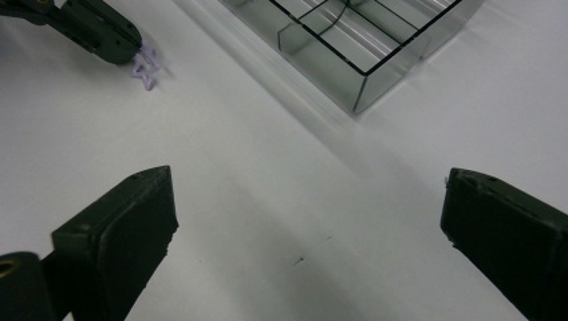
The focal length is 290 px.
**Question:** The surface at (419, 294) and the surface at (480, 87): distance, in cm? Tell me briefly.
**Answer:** It comes to 13.1 cm.

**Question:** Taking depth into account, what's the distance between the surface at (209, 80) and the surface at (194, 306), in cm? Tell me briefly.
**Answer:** Just about 13.1 cm.

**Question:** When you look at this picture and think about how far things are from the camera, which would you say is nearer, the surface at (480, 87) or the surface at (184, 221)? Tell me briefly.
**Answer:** That would be the surface at (184, 221).

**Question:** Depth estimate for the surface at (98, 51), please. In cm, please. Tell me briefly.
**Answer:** The surface at (98, 51) sits about 17.6 cm away.

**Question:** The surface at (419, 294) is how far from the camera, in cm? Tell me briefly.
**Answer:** I'd estimate 13.8 cm.

